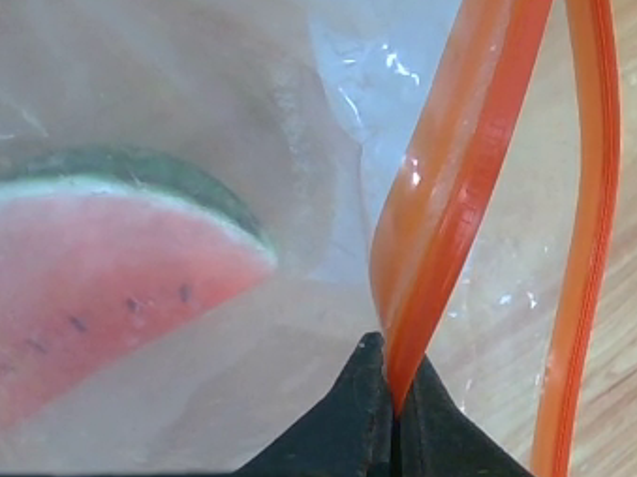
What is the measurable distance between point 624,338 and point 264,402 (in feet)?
0.573

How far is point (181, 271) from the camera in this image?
0.273m

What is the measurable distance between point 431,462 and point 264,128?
0.245 meters

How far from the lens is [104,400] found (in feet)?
0.974

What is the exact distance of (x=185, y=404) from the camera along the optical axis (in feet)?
0.992

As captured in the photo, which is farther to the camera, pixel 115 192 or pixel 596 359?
pixel 596 359

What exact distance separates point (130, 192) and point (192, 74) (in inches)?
3.07

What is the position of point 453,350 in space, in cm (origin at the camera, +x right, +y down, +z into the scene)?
(6.1, 5.1, 32.9)

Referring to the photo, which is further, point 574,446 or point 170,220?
point 574,446

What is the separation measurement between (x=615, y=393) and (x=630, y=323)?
0.114ft

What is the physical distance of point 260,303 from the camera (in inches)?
12.01

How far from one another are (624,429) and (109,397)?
0.238 m

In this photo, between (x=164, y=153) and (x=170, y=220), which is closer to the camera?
(x=170, y=220)

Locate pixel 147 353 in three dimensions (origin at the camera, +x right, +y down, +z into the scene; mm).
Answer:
(-66, 45, 294)

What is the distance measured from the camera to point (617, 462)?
0.342 meters

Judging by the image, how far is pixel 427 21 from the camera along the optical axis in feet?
1.055

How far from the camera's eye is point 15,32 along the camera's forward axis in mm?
301

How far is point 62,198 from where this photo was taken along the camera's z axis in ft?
0.820

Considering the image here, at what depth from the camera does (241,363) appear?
0.305 m

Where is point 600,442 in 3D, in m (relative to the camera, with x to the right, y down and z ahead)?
(0.137, 0.099, 0.341)

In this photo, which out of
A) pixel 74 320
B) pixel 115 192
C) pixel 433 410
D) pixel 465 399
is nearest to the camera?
pixel 433 410

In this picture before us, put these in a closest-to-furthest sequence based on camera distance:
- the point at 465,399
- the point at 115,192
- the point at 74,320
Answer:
the point at 115,192
the point at 74,320
the point at 465,399

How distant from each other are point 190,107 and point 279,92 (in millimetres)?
37
